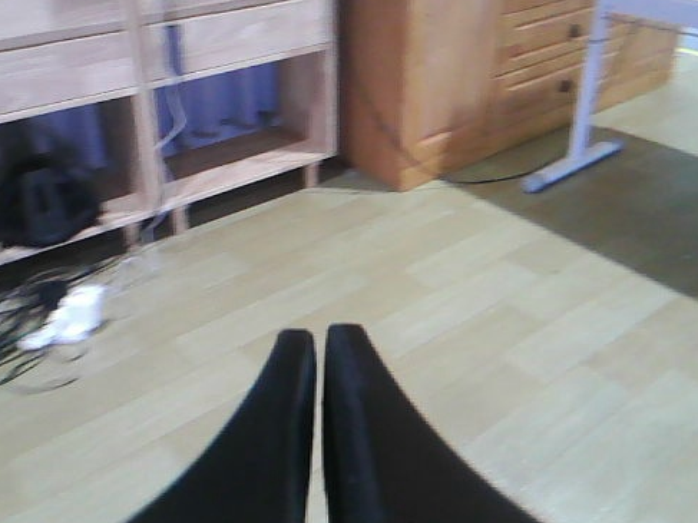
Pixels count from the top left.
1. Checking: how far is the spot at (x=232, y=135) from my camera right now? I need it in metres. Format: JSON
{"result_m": 2.14}
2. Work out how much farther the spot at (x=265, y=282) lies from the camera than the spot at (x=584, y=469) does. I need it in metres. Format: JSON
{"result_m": 0.45}
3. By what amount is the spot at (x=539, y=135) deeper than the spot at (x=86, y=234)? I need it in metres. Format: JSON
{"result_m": 0.66}
